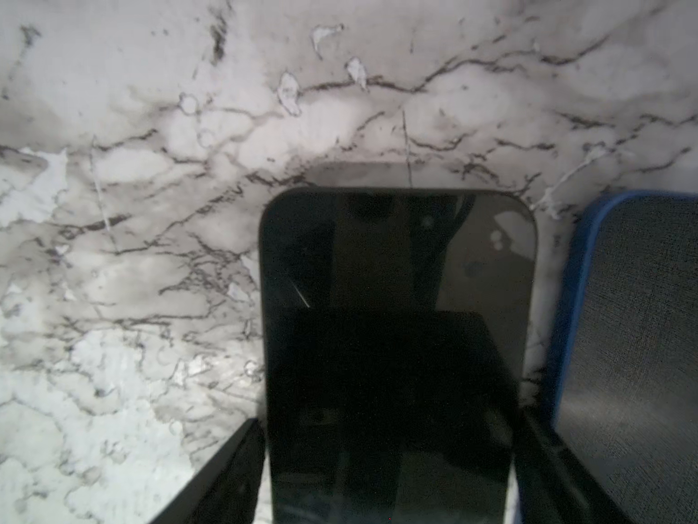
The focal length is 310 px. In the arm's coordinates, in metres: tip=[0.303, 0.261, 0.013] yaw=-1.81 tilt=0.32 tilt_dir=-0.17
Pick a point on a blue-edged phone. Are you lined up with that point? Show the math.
Blue-edged phone: at (690, 354)
Spot straight below the gripper: (365, 436)
Error right in the image ≈ 0.089 m
Error up in the image ≈ 0.028 m
Image right, in the arm's axes = (cos(yaw), sin(yaw)) = (cos(-1.81), sin(-1.81)) = (-0.237, -0.972)
Image up, in the arm's axes = (-sin(yaw), cos(yaw)) = (0.972, -0.237)
Move = error right * image right + error up * image up = 0.089 * (-0.237, -0.972) + 0.028 * (0.972, -0.237) = (0.006, -0.093) m
Goal = tip + move = (0.303, 0.261) + (0.006, -0.093) = (0.309, 0.168) m
Length of the move = sqrt(0.006^2 + (-0.093)^2) = 0.093 m
Lined up (within 0.02 m)? 0.093 >= 0.02, so no
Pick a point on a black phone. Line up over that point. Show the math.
Black phone: at (398, 264)
Spot straight below the gripper: (365, 436)
Error right in the image ≈ 0.008 m
Error up in the image ≈ 0.051 m
Image right, in the arm's axes = (cos(yaw), sin(yaw)) = (cos(-1.81), sin(-1.81)) = (-0.237, -0.972)
Image up, in the arm's axes = (-sin(yaw), cos(yaw)) = (0.972, -0.237)
Move = error right * image right + error up * image up = 0.008 * (-0.237, -0.972) + 0.051 * (0.972, -0.237) = (0.048, -0.020) m
Goal = tip + move = (0.303, 0.261) + (0.048, -0.020) = (0.351, 0.241) m
Length of the move = sqrt(0.048^2 + (-0.020)^2) = 0.052 m
Lined up already (within 0.02 m)? 0.052 >= 0.02, so no
